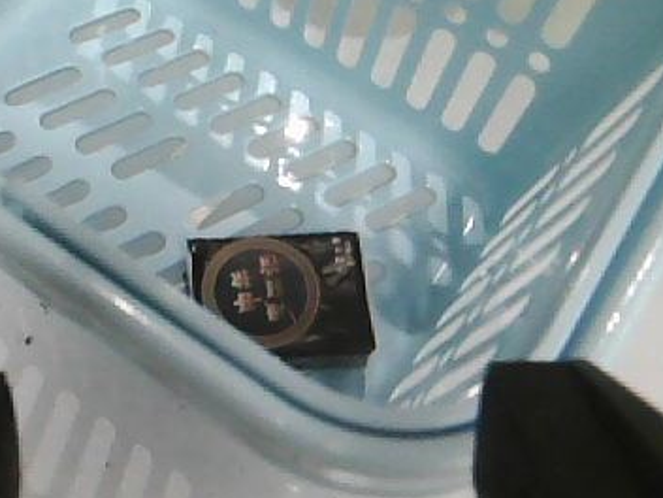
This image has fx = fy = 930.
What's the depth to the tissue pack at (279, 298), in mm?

I'd say 389 mm.

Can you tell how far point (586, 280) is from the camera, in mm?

I'd say 235 mm.

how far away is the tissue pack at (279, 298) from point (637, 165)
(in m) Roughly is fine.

0.17 m

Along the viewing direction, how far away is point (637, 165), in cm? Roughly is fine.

It's 25 cm away.

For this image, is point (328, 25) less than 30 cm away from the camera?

Nope.

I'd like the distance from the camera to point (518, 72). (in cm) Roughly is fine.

Roughly 37 cm from the viewpoint.

